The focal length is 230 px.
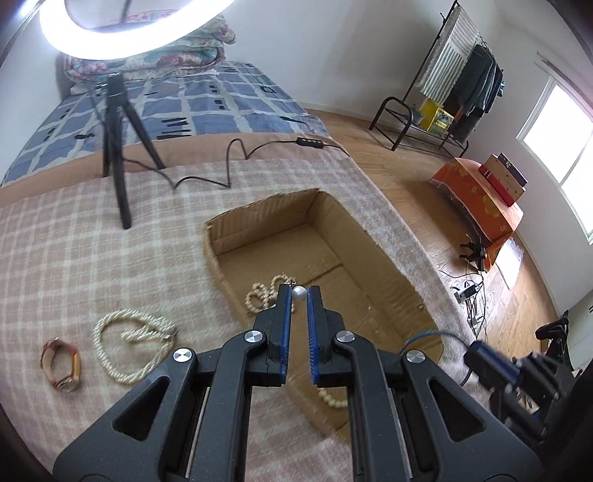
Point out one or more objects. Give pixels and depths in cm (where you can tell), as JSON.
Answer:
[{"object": "silver pearl earring", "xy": [299, 293]}, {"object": "beige bead necklace", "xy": [259, 296]}, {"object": "open cardboard box", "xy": [326, 207], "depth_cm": 30.4}, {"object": "black tripod", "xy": [118, 148], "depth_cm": 20.4}, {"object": "brown wristwatch", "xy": [62, 365]}, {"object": "white twisted pearl necklace", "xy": [133, 342]}]

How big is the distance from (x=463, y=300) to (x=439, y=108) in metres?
1.673

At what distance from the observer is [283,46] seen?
113.5 centimetres

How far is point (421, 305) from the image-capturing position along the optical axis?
0.765 feet

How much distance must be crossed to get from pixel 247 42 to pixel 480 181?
1805 mm

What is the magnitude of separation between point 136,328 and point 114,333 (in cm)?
2.9

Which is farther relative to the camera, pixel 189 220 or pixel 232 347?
pixel 189 220

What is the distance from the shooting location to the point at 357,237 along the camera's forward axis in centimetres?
28.3

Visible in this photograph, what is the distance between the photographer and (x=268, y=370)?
0.067 m

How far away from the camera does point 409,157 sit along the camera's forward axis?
1.699 m

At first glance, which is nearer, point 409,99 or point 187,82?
point 187,82

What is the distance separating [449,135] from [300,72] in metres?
1.677

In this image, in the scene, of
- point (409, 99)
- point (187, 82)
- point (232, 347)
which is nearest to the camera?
point (232, 347)

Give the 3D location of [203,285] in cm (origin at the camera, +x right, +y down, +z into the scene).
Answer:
(-10.4, 5.7, 23.5)

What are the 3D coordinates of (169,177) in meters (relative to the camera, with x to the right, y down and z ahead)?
(-0.205, -0.091, 0.320)

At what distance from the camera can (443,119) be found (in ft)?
5.331

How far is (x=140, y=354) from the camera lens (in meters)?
0.164

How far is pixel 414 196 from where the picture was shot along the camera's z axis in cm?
125.5
